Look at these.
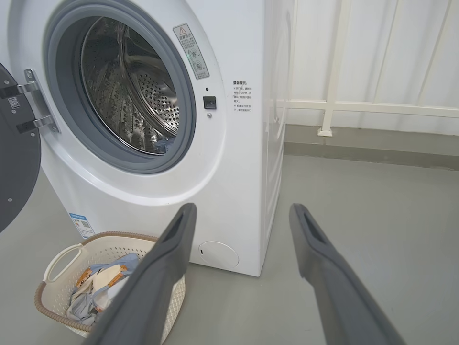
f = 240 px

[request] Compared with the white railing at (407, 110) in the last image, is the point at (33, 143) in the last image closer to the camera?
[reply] yes
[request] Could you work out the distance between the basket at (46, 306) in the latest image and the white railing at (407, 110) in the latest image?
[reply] 55.3 in
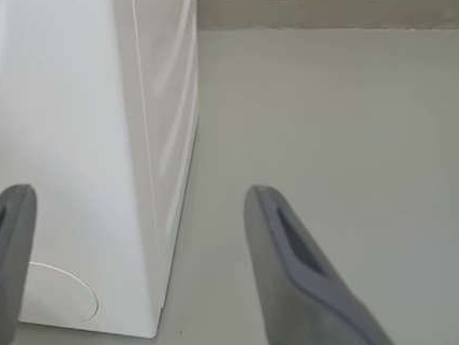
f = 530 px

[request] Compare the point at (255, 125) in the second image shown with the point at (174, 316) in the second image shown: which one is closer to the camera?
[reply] the point at (174, 316) in the second image shown
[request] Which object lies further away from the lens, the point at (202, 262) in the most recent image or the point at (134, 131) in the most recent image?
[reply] the point at (202, 262) in the most recent image
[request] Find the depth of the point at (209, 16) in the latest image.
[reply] 41.2 in
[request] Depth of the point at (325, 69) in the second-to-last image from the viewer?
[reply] 40.6 in
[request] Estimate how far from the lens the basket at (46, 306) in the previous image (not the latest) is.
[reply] 19.1 in
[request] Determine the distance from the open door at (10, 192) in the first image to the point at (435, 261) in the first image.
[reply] 41.6 in
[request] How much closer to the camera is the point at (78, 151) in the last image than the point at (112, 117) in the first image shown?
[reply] 14.4 in
